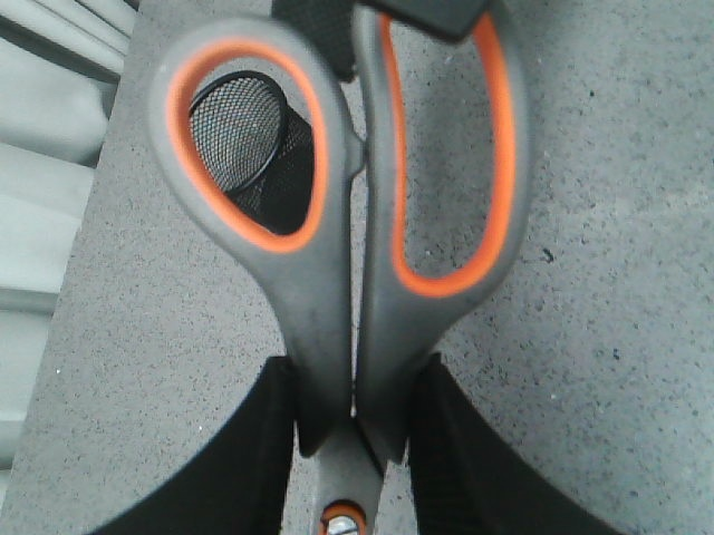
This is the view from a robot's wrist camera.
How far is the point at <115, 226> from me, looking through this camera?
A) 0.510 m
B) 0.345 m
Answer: A
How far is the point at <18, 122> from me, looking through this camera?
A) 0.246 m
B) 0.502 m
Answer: B
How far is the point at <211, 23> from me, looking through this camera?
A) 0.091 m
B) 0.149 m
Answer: A
